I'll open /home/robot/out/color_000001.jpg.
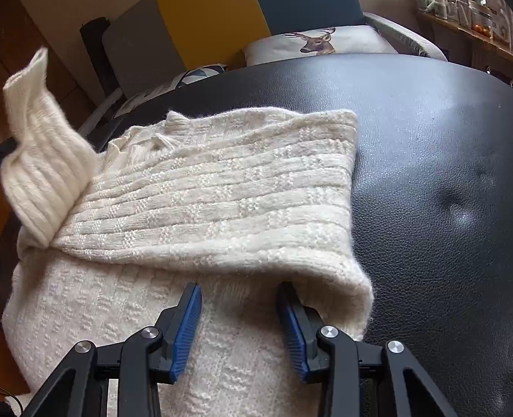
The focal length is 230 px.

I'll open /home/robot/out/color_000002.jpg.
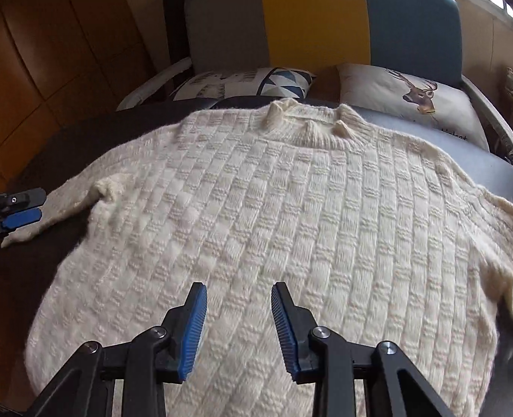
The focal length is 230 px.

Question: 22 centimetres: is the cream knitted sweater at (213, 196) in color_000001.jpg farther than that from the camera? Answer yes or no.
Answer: no

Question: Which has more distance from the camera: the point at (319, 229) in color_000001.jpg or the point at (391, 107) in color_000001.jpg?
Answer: the point at (391, 107) in color_000001.jpg

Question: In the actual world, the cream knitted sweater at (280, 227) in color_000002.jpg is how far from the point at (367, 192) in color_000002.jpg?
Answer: 9.5 centimetres

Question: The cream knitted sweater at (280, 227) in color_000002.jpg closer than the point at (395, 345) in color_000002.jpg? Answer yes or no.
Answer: no

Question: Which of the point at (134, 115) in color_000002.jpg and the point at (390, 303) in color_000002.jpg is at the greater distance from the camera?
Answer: the point at (134, 115) in color_000002.jpg

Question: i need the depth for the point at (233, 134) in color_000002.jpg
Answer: 29.6 centimetres

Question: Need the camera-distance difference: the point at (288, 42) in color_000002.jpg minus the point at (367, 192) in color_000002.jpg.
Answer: 49.3 centimetres

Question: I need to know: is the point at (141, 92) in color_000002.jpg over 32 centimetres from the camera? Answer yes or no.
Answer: yes

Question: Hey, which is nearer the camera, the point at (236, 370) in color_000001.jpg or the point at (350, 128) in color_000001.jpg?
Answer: the point at (236, 370) in color_000001.jpg

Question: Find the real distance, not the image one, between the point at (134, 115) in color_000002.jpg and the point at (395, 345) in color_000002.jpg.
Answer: 63.1 centimetres

